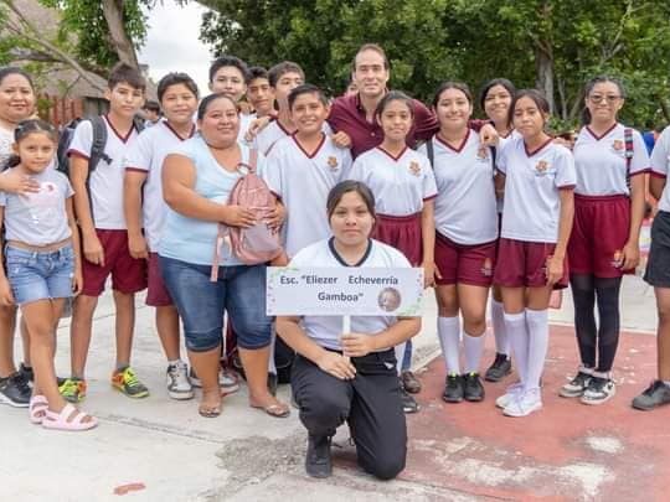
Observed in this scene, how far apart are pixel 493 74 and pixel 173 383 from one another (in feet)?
37.8

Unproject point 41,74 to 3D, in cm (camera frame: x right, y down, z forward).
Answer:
(-674, -405, 1771)

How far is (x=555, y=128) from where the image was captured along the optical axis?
11743 millimetres

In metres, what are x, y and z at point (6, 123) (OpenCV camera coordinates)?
(-1.69, -0.66, 3.97)

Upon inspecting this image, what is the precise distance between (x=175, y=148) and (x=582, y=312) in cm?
246

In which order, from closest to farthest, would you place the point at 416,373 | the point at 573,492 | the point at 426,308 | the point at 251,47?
the point at 573,492
the point at 416,373
the point at 426,308
the point at 251,47

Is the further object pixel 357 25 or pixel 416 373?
pixel 357 25

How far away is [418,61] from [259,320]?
29.7ft

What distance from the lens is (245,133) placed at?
166 inches

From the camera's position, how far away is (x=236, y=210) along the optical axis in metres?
3.76

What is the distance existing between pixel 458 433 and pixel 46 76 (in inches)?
718

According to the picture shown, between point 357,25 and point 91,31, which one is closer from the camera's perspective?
point 357,25

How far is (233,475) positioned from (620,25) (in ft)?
34.2

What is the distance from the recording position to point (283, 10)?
41.7ft

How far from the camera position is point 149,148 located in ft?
13.4

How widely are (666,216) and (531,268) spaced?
30.3 inches

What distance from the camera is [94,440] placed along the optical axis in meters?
3.72

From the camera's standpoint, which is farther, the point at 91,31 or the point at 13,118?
the point at 91,31

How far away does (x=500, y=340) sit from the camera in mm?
4777

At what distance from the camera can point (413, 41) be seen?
38.6ft

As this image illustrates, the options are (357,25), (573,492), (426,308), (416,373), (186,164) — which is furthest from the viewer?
(357,25)

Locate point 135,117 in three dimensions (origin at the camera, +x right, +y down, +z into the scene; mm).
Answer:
(-1169, -788, 4505)

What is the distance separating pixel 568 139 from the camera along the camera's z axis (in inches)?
183
